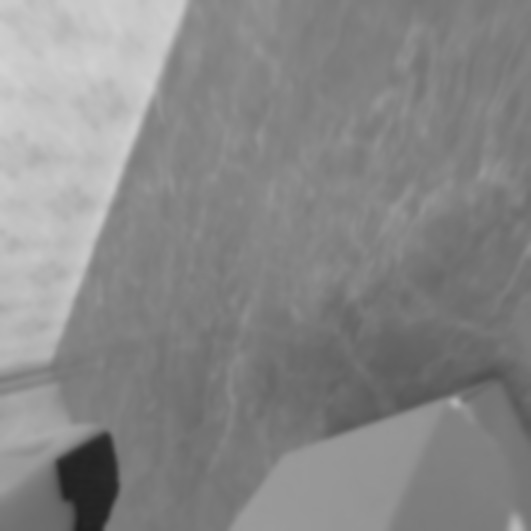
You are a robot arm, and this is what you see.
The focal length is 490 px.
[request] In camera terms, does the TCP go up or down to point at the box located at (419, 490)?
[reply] Go down.
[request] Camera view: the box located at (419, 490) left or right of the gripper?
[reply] Going by the photo, right.
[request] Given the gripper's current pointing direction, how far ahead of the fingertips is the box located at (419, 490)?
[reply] 2.4 inches.
